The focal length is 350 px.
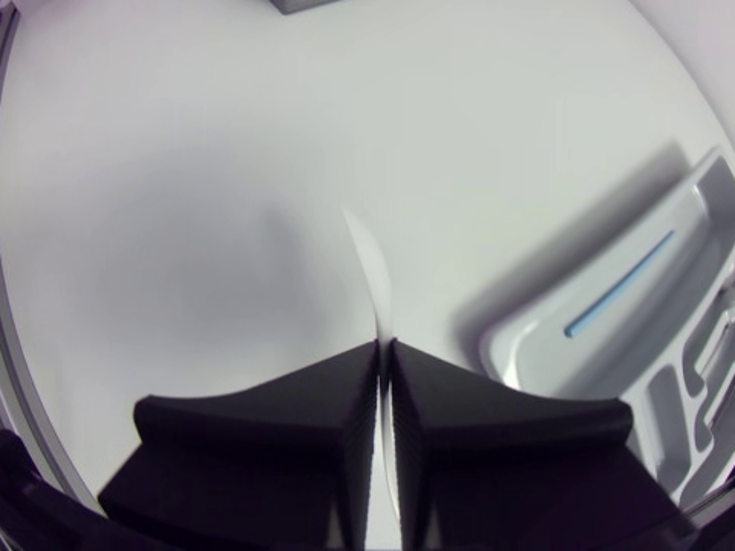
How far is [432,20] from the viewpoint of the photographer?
0.765ft

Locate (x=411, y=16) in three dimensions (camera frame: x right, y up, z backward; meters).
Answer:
(0.033, 0.217, -0.231)

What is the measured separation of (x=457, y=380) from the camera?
0.067 meters

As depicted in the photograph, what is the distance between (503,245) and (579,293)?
0.059 metres

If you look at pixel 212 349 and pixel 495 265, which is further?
pixel 495 265

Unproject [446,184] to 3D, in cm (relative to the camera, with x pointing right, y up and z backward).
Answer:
(4.9, 5.7, -21.0)

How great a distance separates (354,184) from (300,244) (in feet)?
0.157

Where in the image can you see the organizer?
(686, 199)

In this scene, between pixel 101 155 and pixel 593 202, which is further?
pixel 593 202

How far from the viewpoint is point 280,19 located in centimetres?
21.6

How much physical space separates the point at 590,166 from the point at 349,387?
27.1cm

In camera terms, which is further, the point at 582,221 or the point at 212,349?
the point at 582,221

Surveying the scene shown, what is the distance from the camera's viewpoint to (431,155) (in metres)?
0.212

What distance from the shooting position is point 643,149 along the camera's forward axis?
0.810 ft

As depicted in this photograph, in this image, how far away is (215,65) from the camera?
0.204 m

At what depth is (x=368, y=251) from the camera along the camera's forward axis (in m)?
0.196

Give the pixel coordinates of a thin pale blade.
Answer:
[369,276]

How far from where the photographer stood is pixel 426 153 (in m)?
0.212

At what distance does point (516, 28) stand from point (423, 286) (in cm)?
26.8
